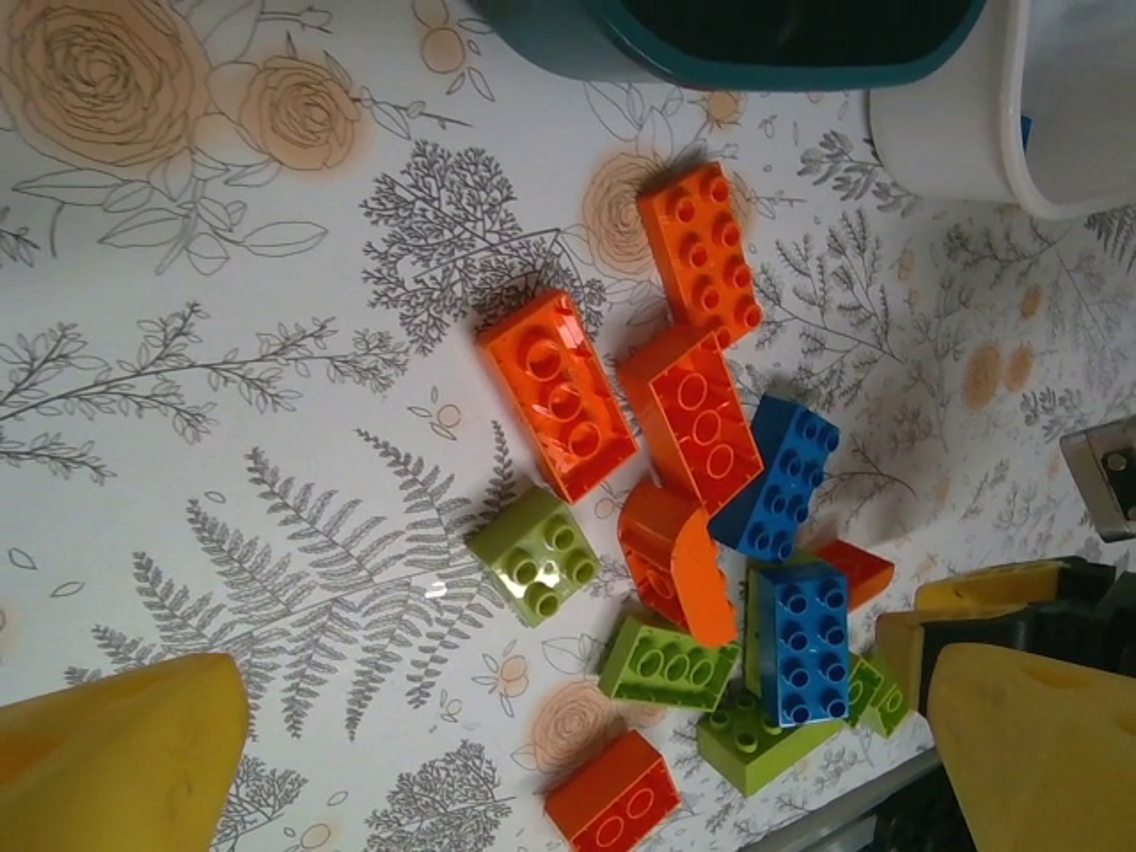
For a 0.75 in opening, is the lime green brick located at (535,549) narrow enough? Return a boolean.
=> false
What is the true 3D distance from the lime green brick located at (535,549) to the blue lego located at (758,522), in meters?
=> 0.104 m
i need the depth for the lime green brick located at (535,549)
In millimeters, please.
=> 219 mm
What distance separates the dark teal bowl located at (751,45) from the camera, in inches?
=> 9.2 in
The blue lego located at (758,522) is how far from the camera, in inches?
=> 10.9 in
